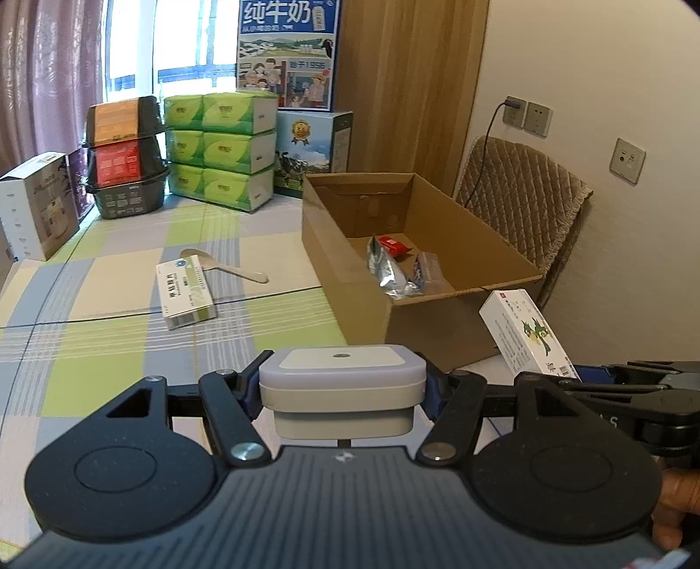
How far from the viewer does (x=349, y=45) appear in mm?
671

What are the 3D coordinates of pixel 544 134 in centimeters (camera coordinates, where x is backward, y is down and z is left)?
(-70.5, -39.2, -54.6)

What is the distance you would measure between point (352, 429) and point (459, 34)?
106.7 centimetres

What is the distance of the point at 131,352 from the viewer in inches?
13.47

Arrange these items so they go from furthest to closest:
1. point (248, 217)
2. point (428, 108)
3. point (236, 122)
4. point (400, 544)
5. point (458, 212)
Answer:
point (428, 108)
point (248, 217)
point (236, 122)
point (458, 212)
point (400, 544)

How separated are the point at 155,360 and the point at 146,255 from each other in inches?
9.88

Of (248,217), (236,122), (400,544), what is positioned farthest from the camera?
(248,217)

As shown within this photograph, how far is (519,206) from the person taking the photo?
776 millimetres

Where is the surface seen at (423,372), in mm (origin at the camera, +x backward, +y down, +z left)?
(-108, 33, -28)

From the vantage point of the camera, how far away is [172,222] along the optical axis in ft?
1.989

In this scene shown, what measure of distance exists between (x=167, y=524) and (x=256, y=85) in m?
0.759

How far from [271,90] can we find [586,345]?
1005 millimetres

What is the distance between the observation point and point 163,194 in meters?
0.649

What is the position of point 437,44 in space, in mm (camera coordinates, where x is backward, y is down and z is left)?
(-742, -679, -269)

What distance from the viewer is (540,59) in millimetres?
629

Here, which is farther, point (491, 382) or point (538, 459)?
point (491, 382)

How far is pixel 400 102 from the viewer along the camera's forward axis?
32.30 inches

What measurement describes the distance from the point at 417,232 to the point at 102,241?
628mm

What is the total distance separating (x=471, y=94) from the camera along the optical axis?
2.896ft

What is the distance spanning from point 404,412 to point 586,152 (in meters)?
0.841

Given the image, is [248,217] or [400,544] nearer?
[400,544]

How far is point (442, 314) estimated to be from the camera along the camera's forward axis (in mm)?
297
